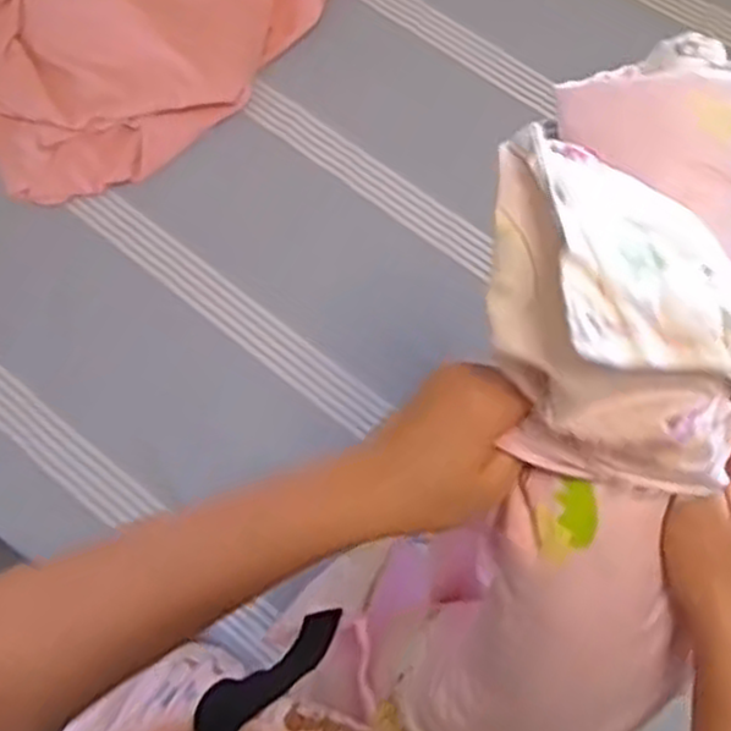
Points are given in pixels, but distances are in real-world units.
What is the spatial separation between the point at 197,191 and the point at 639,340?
2.855ft

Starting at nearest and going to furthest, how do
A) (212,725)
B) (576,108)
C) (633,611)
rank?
1. (576,108)
2. (633,611)
3. (212,725)

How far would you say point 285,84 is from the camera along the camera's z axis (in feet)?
3.762

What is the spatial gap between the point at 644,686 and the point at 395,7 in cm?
95.5

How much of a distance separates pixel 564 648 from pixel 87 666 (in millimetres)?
213

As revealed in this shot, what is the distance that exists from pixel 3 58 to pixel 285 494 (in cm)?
93.7

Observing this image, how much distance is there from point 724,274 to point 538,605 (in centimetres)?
17.7

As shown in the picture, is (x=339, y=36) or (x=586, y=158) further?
(x=339, y=36)

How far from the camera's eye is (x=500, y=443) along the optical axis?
40.8cm

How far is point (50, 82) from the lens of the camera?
3.623 ft

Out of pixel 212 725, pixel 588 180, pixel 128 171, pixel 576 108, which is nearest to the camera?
pixel 588 180

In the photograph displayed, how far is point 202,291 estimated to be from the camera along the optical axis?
114.7cm

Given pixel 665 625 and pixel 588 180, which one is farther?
pixel 665 625

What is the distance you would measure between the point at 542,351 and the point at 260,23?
2.977 ft

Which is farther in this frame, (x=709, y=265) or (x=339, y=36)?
(x=339, y=36)

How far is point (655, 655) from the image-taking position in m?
0.446

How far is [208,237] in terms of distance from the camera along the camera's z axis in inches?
44.35

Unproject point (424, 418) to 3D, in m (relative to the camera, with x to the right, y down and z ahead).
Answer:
(0.027, 0.022, 0.412)

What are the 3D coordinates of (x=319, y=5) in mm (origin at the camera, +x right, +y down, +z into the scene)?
(-63, -489, 1136)

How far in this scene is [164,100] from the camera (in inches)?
43.34

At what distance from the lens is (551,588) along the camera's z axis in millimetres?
423

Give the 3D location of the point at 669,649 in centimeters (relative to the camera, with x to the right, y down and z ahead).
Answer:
(14.5, 13.1, 44.6)

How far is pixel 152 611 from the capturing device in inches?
16.09
